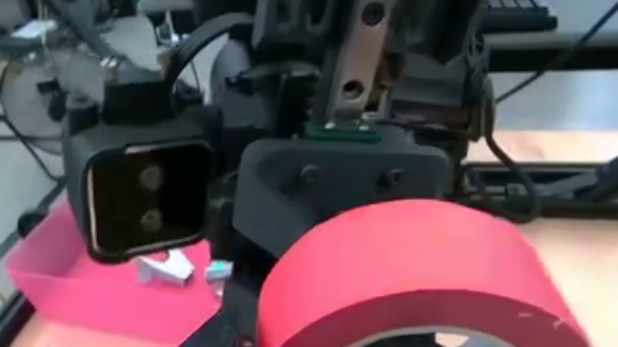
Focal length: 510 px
the red tape roll at (414, 266) left/right from fingers (cm; positive means right):
1.8
camera-to-red tape roll at (414, 266) distance (cm):
8.5
